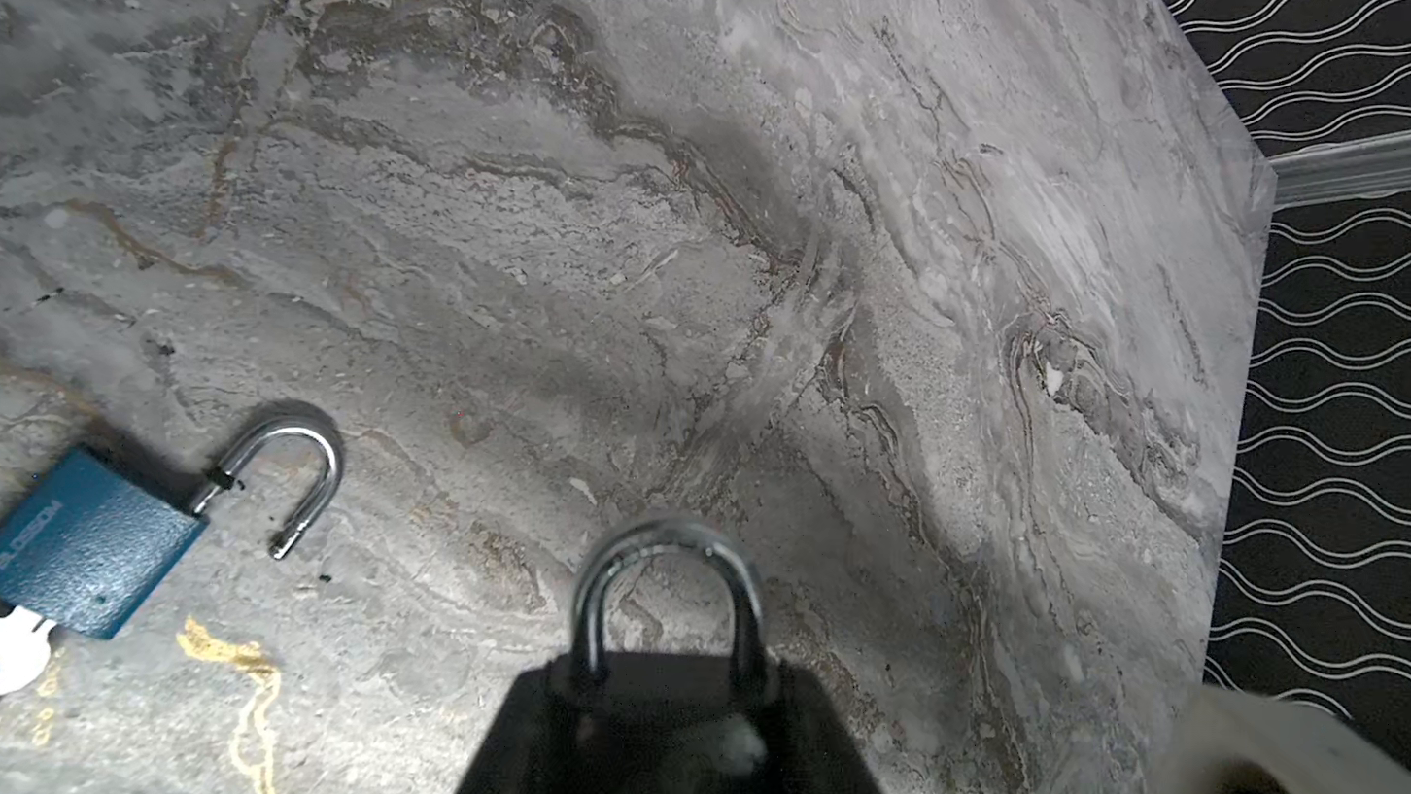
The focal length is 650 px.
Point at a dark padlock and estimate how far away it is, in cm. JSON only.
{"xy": [671, 770], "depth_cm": 7.9}
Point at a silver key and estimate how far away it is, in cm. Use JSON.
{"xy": [10, 640], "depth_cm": 16.5}
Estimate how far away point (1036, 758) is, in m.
0.408
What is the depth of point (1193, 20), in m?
0.549
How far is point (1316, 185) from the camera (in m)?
0.628
